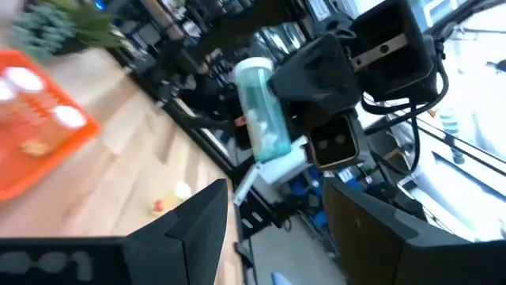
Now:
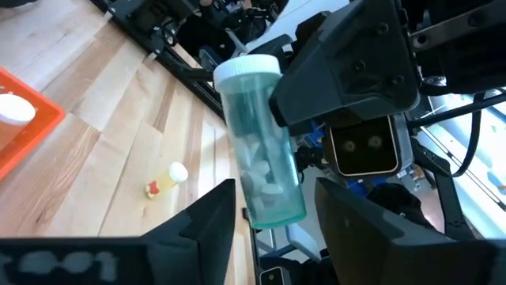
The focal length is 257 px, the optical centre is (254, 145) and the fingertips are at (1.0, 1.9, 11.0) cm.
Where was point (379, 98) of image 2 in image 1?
[335, 94]
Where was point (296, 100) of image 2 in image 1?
[284, 84]
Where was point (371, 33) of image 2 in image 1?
[329, 59]
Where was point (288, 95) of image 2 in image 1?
[278, 79]
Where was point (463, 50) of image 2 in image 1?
[385, 69]
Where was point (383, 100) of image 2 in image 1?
[338, 96]
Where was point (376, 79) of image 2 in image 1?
[333, 84]
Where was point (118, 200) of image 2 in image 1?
[129, 211]
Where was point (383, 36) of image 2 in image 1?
[334, 58]
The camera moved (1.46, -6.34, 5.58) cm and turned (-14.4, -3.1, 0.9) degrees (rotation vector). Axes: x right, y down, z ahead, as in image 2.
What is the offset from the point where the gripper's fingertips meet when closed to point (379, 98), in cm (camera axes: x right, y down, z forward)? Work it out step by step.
Same point in image 1: (335, 94)
Lens distortion: small
Corrected for the turn = (335, 94) rotated by (14.4, 3.1, -0.9) degrees = (357, 18)
Shift in y = 18 − 98 = -80 px
Pixels from centre = 18 − 145 = -127 px
Depth = (focal length × move down − pixels from centre × move ahead) ÷ shift = (257 × (-6.34) − (-127) × 5.58) ÷ (-80) = (-1629.38 − (-708.66)) ÷ (-80) = -920.72 ÷ (-80) = 11.5 cm
Right of the camera = (x − centre x) × depth ÷ focal length = (379 − 254) × 11.5 ÷ 257 = 5.6 cm
Down from the camera = (y − centre y) × depth ÷ focal length = (98 − 145) × 11.5 ÷ 257 = -2.1 cm
Offset = (right, down, depth) − fingertips = (5.6, -2.1, 11.5) − (1.0, 1.9, 11.0) = (4.6, -4.0, 0.5) cm
Is that point where the fingertips would close? no
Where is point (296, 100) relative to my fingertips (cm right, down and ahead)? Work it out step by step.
Same point in image 1: (284, 84)
Lens distortion: small
Corrected for the turn = (284, 84) rotated by (14.4, 3.1, -0.9) degrees = (300, 8)
Shift in y = 8 − 100 = -92 px
Pixels from centre = 8 − 145 = -137 px
Depth = (focal length × move down − pixels from centre × move ahead) ÷ shift = (257 × (-6.34) − (-137) × 5.58) ÷ (-92) = (-1629.38 − (-764.46)) ÷ (-92) = -864.92 ÷ (-92) = 9.4 cm
Right of the camera = (x − centre x) × depth ÷ focal length = (296 − 254) × 9.4 ÷ 257 = 1.5 cm
Down from the camera = (y − centre y) × depth ÷ focal length = (100 − 145) × 9.4 ÷ 257 = -1.6 cm
Offset = (right, down, depth) − fingertips = (1.5, -1.6, 9.4) − (1.0, 1.9, 11.0) = (0.5, -3.5, -1.6) cm
Is that point where the fingertips would close? no
